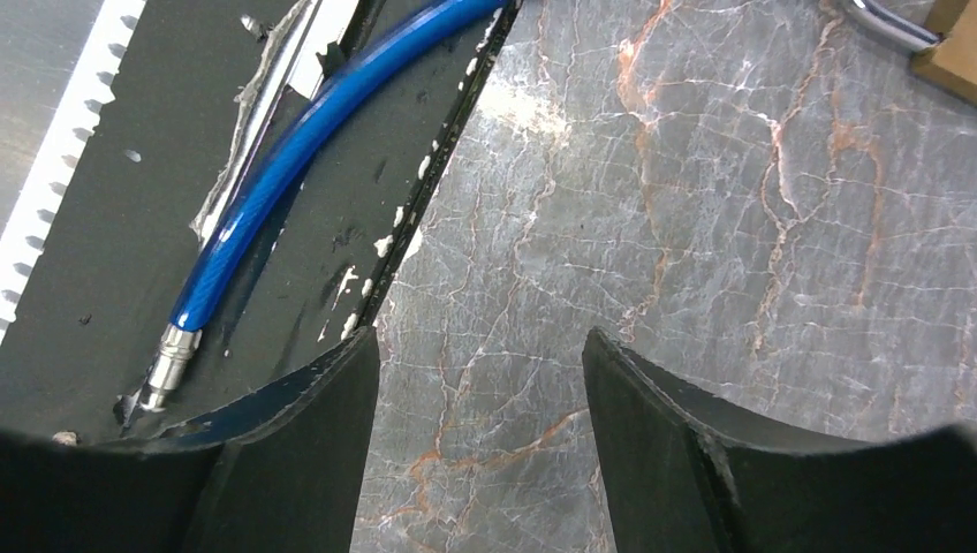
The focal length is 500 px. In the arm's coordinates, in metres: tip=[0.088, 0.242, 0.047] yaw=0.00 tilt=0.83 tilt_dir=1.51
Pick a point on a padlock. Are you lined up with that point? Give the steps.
Padlock: pixel (945, 63)
Spot straight below the gripper: (474, 314)
Offset right in the picture ≈ 0.173 m
Offset up in the picture ≈ 0.093 m
Picture right, in the arm's axes = (cos(yaw), sin(yaw)) = (cos(0.00), sin(0.00)) = (1.000, 0.000)
Picture up, in the arm's axes = (-sin(yaw), cos(yaw)) = (0.000, 1.000)
Move = offset right * picture right + offset up * picture up = 0.173 * (1.000, 0.000) + 0.093 * (0.000, 1.000) = (0.173, 0.093) m
New position = tip + move = (0.088, 0.242) + (0.173, 0.093) = (0.261, 0.335) m
Length of the move = sqrt(0.173^2 + 0.093^2) = 0.196 m
Lined up (within 0.02 m)? 0.196 >= 0.02, so no
